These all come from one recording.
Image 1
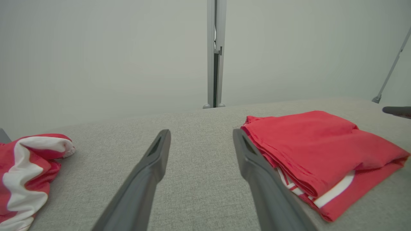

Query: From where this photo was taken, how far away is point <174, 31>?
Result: ~61.4 cm
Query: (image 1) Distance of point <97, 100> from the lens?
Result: ~68.5 cm
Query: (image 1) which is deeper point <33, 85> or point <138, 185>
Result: point <33, 85>
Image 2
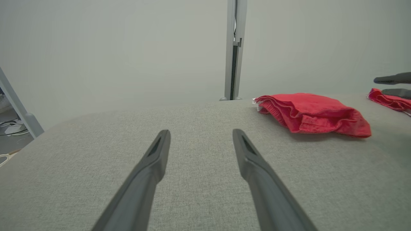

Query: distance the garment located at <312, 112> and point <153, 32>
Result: ~62.6 cm
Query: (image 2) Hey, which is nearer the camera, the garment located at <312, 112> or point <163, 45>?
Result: the garment located at <312, 112>
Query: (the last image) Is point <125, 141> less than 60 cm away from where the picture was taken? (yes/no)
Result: yes
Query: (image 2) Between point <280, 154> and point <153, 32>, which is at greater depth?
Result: point <153, 32>
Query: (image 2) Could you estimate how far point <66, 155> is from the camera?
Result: ~27.3 cm
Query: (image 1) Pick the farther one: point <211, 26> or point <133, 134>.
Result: point <211, 26>
